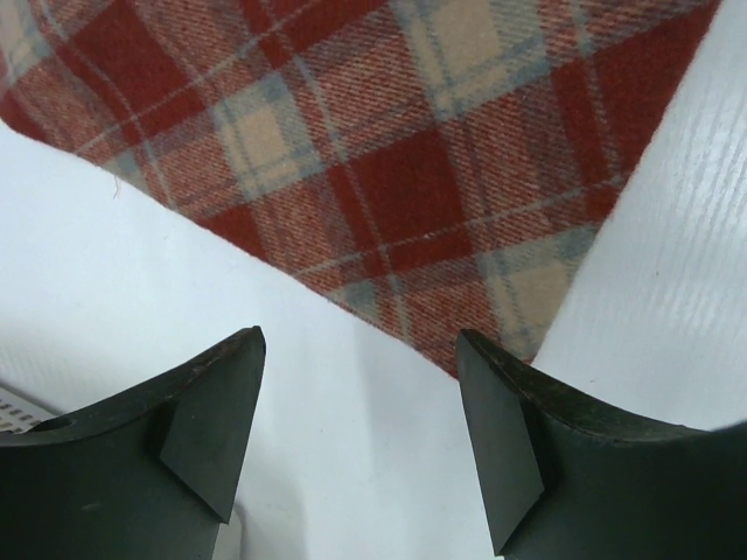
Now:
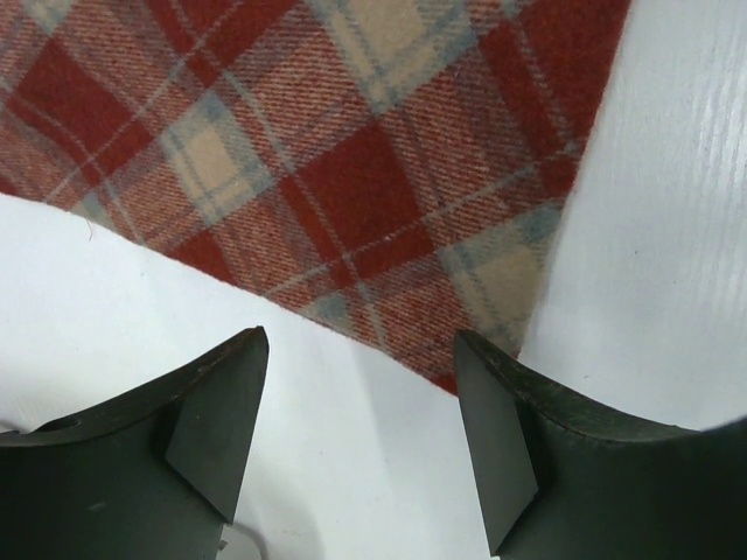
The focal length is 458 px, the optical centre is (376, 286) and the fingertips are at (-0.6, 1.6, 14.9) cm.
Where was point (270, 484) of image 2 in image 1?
[256, 455]
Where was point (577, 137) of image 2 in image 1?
[623, 171]
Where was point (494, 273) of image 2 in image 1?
[526, 282]
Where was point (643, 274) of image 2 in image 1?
[661, 295]
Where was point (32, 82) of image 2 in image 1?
[90, 33]
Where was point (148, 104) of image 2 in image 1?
[208, 74]
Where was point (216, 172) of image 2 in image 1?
[266, 150]
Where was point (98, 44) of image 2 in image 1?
[171, 10]
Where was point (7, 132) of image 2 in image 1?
[50, 78]
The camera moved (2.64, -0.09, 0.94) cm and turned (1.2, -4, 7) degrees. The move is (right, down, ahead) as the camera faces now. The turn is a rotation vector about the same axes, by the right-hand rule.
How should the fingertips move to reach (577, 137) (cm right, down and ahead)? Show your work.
Match in image 1: (623, 171)
Lens distortion: small
Without the rotation = (623, 171) rotated by (-1.2, 4, -7) degrees = (648, 145)
Shift in x = 648 - 577 = 71 px
Pixels from centre = 648 - 376 = 272 px
Depth = (focal length * move right - pixels from centre * move ahead) / shift = (458 * 2.64 - 272 * 0.94) / 71 = (1209.12 - 255.68) / 71 = 953.44 / 71 = 13.4 cm
Right of the camera = (x - centre x) * depth / focal length = (577 - 376) * 13.4 / 458 = 5.9 cm
Down from the camera = (y - centre y) * depth / focal length = (137 - 286) * 13.4 / 458 = -4.4 cm
From the fingertips = (right, down, depth) - fingertips = (5.9, -4.4, 13.4) - (-0.6, 1.6, 14.9) = (6.5, -6.0, -1.5) cm
Is that point where the fingertips would close? no
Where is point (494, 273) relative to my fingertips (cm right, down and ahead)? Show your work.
Match in image 1: (526, 282)
Lens distortion: small
Without the rotation = (526, 282) rotated by (-1.2, 4, -7) degrees = (561, 271)
Shift in x = 561 - 494 = 67 px
Pixels from centre = 561 - 376 = 185 px
Depth = (focal length * move right - pixels from centre * move ahead) / shift = (458 * 2.64 - 185 * 0.94) / 67 = (1209.12 - 173.9) / 67 = 1035.22 / 67 = 15.5 cm
Right of the camera = (x - centre x) * depth / focal length = (494 - 376) * 15.5 / 458 = 4.0 cm
Down from the camera = (y - centre y) * depth / focal length = (273 - 286) * 15.5 / 458 = -0.4 cm
From the fingertips = (right, down, depth) - fingertips = (4.0, -0.4, 15.5) - (-0.6, 1.6, 14.9) = (4.6, -2.0, 0.6) cm
Is that point where the fingertips would close? no
